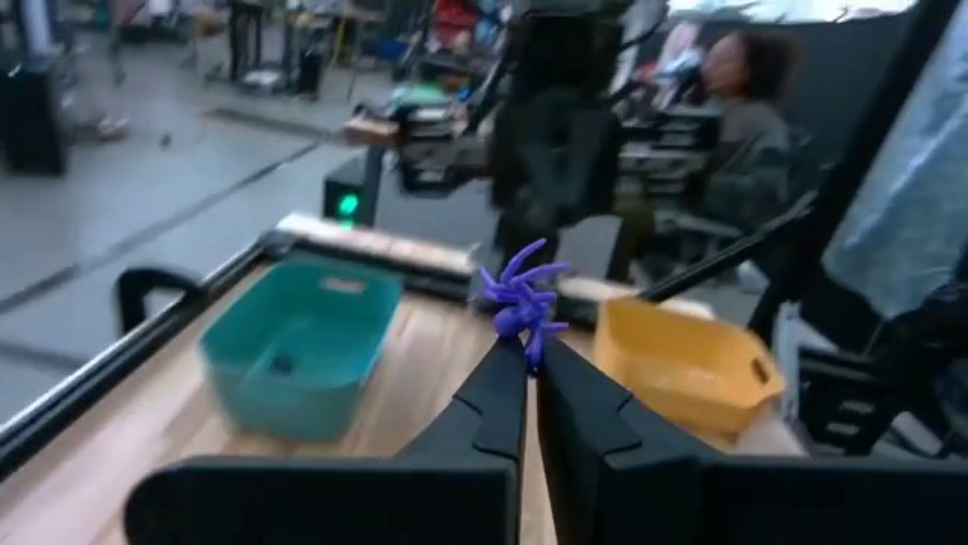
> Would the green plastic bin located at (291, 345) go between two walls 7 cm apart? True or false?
false
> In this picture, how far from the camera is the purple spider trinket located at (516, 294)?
roughly 11.2 cm
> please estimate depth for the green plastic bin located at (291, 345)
roughly 54.7 cm
